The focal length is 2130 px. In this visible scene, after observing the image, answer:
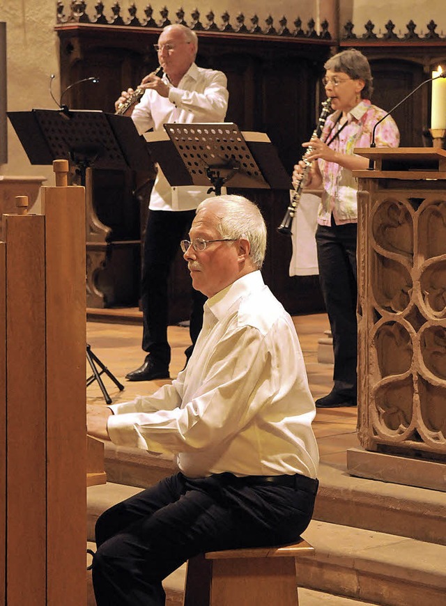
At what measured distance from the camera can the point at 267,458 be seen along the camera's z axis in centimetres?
539

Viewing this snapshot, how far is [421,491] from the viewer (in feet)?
23.9

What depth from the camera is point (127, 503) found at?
18.9 ft

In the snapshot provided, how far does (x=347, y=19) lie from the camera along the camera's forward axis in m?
18.3

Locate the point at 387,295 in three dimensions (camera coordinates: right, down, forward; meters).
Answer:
(0.58, -0.03, 7.60)

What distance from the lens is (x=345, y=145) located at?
32.0ft

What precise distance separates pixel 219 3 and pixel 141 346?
4904 mm

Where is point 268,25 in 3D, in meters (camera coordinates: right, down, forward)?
(0.37, -2.26, 17.40)

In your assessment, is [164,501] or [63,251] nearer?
[63,251]

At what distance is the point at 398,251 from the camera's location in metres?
7.51

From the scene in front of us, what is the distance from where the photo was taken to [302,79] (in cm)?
1719

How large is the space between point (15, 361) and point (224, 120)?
11345 mm

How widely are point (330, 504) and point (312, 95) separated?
10074 mm

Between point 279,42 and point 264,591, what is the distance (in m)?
11.7

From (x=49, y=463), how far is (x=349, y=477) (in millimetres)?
2906

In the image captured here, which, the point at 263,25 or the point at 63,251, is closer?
the point at 63,251

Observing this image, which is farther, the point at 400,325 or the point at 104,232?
the point at 104,232

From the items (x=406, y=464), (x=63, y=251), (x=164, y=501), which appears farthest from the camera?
(x=406, y=464)

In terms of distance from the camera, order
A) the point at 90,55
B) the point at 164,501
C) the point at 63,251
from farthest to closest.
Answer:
the point at 90,55 > the point at 164,501 > the point at 63,251

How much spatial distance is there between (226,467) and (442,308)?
210cm

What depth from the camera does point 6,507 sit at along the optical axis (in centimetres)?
500

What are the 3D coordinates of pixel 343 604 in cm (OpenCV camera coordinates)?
(38, 96, 677)

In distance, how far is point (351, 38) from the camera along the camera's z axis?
17.3 m
